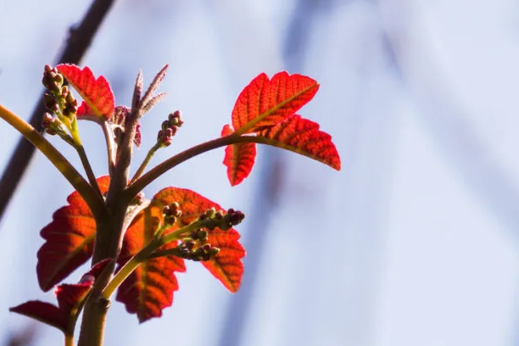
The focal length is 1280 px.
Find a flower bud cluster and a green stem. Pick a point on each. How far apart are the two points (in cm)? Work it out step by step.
Flower bud cluster: pixel (58, 104), depth ≈ 25.3 cm
Green stem: pixel (44, 149), depth ≈ 23.9 cm
Gap across the image ≈ 1.0 cm
Depth gap = 25.3 − 23.9 = 1.4 cm
Total distance = √(gap across the image² + depth gap²) = √(1.0² + 1.4²) = 1.7 cm
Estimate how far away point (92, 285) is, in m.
0.23
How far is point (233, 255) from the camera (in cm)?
27.3
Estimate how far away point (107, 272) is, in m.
0.23
